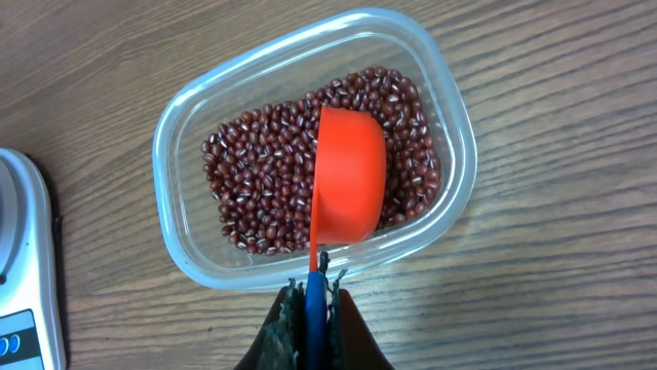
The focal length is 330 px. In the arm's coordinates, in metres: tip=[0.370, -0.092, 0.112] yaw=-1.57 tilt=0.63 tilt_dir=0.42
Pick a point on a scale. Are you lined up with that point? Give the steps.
Scale: pixel (31, 327)
Where the gripper would land, going straight down: (382, 264)
Offset right in the image ~ -0.285 m
Offset up in the image ~ -0.059 m
Image right, in the arm's axes = (cos(yaw), sin(yaw)) = (cos(-1.57), sin(-1.57)) = (0.001, -1.000)
Image up, in the arm's axes = (-sin(yaw), cos(yaw)) = (1.000, 0.001)
Move = offset right * image right + offset up * image up = -0.285 * (0.001, -1.000) + (-0.059) * (1.000, 0.001) = (-0.059, 0.285) m
Goal = tip + move = (0.370, -0.092) + (-0.059, 0.285) = (0.311, 0.193) m
Length of the move = sqrt((-0.059)**2 + 0.285**2) = 0.291 m
Lined up (within 0.02 m)? 0.291 >= 0.02, so no
